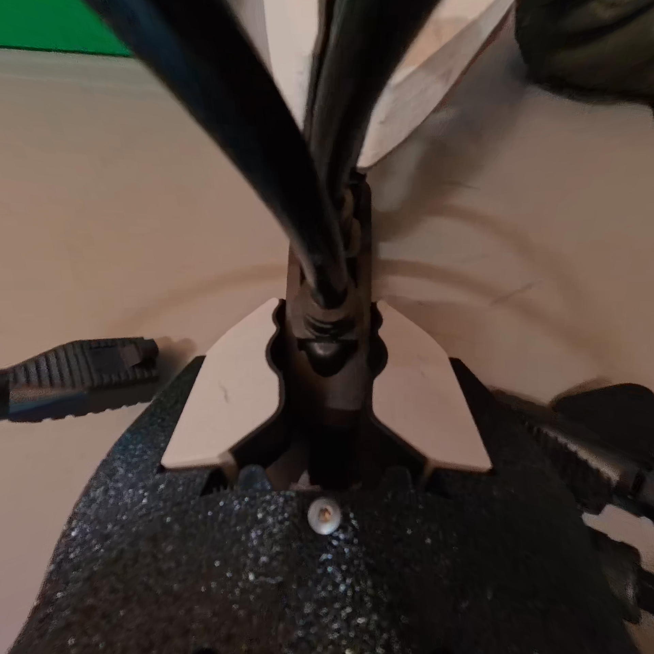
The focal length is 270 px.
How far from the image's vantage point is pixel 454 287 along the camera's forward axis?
5.94 inches

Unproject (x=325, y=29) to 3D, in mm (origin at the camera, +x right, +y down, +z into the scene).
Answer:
(0, -76, 70)

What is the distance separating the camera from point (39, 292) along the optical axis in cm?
15.2

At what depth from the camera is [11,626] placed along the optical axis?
119 millimetres

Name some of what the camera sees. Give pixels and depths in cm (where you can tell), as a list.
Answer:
- thick black power cords (226, 141)
- ribbed black connector (580, 449): 9.8 cm

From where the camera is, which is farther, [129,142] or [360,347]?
[129,142]

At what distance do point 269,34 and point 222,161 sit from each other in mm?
107

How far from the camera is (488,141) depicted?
0.170m

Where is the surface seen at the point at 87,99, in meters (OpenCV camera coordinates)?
(-0.156, -0.148, 0.178)

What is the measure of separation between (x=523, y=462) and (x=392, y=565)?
0.129ft

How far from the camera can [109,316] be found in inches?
5.86

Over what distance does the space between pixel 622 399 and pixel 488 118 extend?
174mm

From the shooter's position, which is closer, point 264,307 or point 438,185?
point 264,307

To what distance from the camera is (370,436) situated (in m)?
0.072

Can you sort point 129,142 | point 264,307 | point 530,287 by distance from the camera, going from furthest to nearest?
point 129,142 > point 530,287 > point 264,307

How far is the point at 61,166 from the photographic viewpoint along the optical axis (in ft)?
0.552

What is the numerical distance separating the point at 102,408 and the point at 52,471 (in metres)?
0.051

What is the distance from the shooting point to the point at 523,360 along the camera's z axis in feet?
0.466
